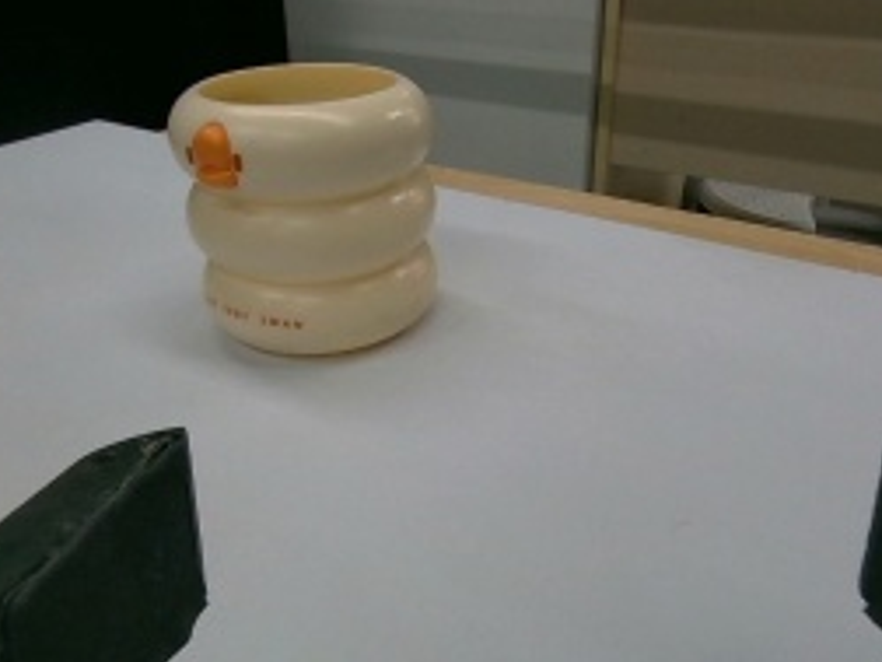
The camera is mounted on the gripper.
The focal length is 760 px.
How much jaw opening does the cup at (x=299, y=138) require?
3.8 inches
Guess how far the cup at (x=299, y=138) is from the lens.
10.3 inches
